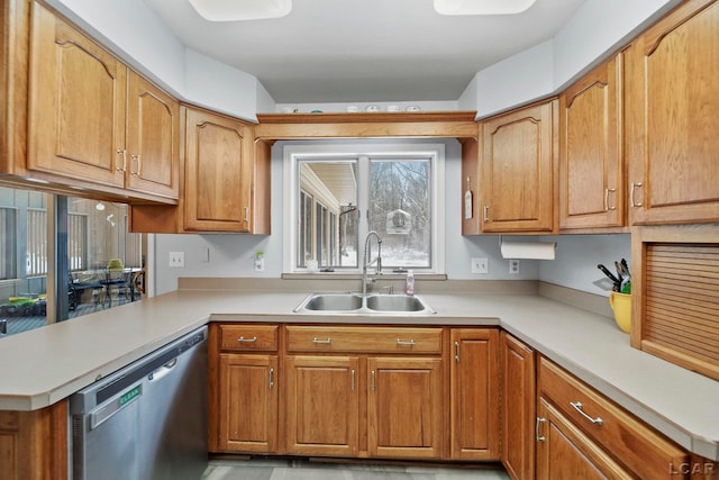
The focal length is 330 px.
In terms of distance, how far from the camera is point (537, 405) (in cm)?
137

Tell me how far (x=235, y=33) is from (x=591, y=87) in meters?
1.72

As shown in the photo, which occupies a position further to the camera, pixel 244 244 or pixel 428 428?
pixel 244 244

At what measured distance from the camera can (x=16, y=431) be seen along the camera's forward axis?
920mm

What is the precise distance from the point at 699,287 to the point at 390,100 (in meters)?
1.99

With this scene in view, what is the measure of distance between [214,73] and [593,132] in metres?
2.02

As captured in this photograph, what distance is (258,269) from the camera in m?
2.43

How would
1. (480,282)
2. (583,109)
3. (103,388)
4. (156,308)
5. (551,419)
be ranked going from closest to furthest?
(103,388) < (551,419) < (583,109) < (156,308) < (480,282)

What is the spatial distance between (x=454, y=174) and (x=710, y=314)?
64.1 inches

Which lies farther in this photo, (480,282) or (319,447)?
(480,282)

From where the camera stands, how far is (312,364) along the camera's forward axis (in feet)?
5.77

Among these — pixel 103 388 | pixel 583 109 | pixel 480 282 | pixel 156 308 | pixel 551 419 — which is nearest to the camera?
pixel 103 388

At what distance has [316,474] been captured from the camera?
68.6 inches

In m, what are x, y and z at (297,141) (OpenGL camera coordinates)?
(-0.46, 0.73, -2.44)

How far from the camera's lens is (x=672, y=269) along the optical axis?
1082 mm

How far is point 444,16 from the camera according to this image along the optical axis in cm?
155

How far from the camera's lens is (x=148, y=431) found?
50.1 inches

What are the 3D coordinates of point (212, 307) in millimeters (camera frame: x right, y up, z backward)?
(-844, -388, -1895)

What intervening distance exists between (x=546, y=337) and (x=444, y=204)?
4.14 ft

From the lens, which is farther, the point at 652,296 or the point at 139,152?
the point at 139,152

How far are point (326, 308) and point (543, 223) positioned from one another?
1453 millimetres

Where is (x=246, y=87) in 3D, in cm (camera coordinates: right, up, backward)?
(-70, 95, -204)

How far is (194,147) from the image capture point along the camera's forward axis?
6.42 feet
